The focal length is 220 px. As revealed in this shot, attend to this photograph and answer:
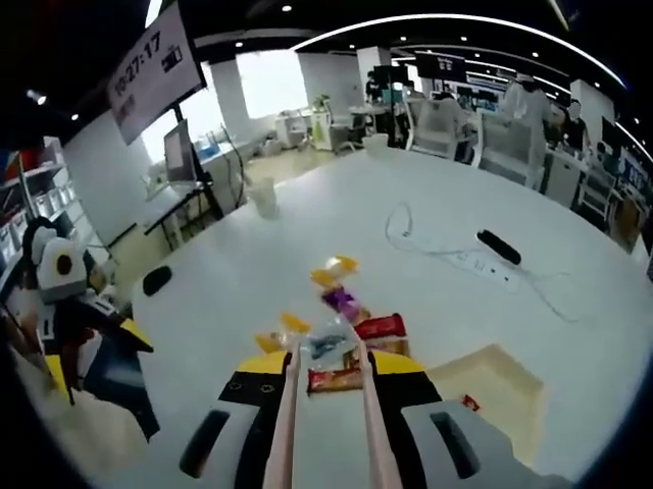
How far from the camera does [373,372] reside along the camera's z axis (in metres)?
0.085

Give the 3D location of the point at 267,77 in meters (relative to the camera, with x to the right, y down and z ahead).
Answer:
(-1.372, -3.839, 3.471)

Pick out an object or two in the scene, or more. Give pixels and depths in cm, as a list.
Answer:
- black mouse (157, 278): 42.2 cm
- paper cup (265, 194): 56.1 cm
- black bar (498, 246): 35.6 cm
- red packet (335, 380): 23.5 cm

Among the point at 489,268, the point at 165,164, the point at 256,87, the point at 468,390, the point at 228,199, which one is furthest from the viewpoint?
the point at 256,87

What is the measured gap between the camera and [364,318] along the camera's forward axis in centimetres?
29.5

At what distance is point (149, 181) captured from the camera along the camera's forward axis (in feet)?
5.273

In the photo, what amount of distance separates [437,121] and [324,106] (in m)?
2.336

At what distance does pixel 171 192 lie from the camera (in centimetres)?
67.4

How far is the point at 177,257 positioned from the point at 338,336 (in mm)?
521

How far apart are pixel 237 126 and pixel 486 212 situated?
4626mm

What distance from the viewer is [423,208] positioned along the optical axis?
511 millimetres

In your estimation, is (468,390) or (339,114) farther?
(339,114)

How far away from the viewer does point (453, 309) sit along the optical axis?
0.959 ft

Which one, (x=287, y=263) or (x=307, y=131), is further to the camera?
(x=307, y=131)

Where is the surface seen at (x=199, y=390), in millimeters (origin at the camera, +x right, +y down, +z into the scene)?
(-201, 213, 237)

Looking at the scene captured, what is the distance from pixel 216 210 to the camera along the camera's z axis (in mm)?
842

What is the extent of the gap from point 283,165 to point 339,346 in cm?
357.8

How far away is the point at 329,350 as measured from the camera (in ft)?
0.881
